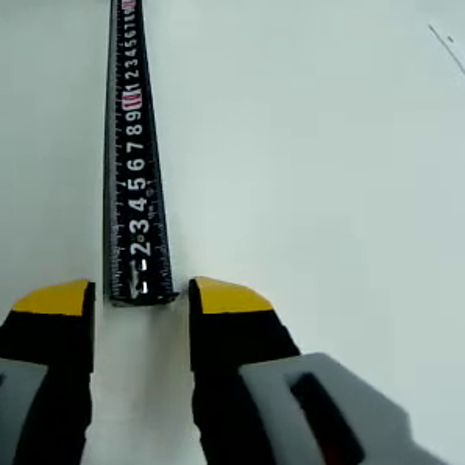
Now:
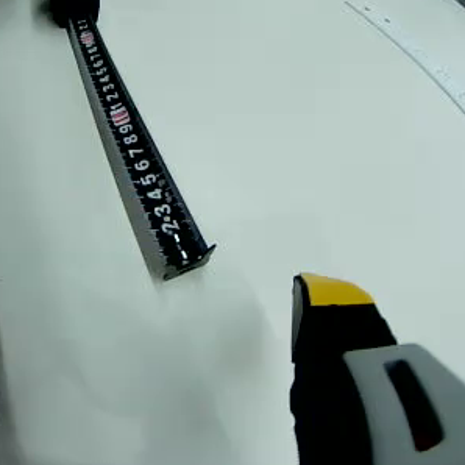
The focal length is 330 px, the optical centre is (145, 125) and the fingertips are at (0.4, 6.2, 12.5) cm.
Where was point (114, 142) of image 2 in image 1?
[114, 130]
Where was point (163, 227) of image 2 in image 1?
[132, 246]
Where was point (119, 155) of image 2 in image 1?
[114, 146]
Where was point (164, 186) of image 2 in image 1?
[151, 197]
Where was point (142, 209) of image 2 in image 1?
[115, 219]
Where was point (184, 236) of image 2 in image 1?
[152, 266]
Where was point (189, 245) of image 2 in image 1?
[154, 279]
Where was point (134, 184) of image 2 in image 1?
[118, 186]
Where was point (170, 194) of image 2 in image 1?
[155, 209]
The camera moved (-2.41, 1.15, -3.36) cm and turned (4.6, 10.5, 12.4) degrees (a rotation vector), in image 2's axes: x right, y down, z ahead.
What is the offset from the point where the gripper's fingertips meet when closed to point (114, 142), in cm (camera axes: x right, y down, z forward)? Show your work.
In image 1: (114, 130)
Lens distortion: small
With the camera's turn undone = (114, 130) rotated by (-4.6, -10.5, -12.4) degrees = (56, 171)
Disparity in x = 56 - 114 = -58 px
Pixels from centre = 56 - 145 = -89 px
Depth = (focal length * move right - pixels from centre * move ahead) / disparity = (330 * (-2.41) - (-89) * (-3.36)) / (-58) = (-795.3 - 299.04) / (-58) = -1094.34 / (-58) = 18.9 cm
Right of the camera = (x - centre x) * depth / focal length = (114 - 145) * 18.9 / 330 = -1.8 cm
Down from the camera = (y - centre y) * depth / focal length = (142 - 125) * 18.9 / 330 = 1.0 cm
From the fingertips = (right, down, depth) - fingertips = (-1.8, 1.0, 18.9) - (0.4, 6.2, 12.5) = (-2.2, -5.2, 6.4) cm
Between the fingers? no
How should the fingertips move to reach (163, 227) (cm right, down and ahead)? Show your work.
In image 1: (132, 246)
Lens distortion: small
With the camera's turn undone = (132, 246) rotated by (-4.6, -10.5, -12.4) degrees = (100, 286)
Disparity in x = 100 - 163 = -63 px
Pixels from centre = 100 - 145 = -45 px
Depth = (focal length * move right - pixels from centre * move ahead) / disparity = (330 * (-2.41) - (-45) * (-3.36)) / (-63) = (-795.3 - 151.2) / (-63) = -946.5 / (-63) = 15.0 cm
Right of the camera: about 0.8 cm
Down from the camera: about 4.8 cm
From the fingertips = (right, down, depth) - fingertips = (0.8, 4.8, 15.0) - (0.4, 6.2, 12.5) = (0.4, -1.4, 2.5) cm
Between the fingers? no
